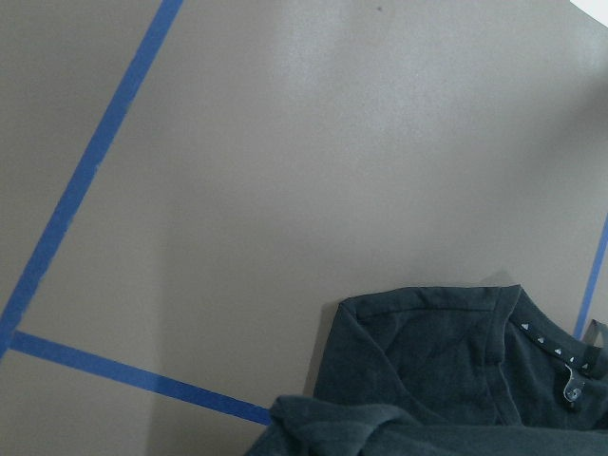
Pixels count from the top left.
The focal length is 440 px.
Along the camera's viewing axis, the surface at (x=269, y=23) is 0.282 m out.
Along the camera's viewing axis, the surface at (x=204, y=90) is 0.267 m out.
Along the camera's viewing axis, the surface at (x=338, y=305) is 0.291 m out.
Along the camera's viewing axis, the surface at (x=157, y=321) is 0.254 m out.
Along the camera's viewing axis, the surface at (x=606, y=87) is 0.395 m out.
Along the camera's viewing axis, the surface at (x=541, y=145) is 0.366 m out.
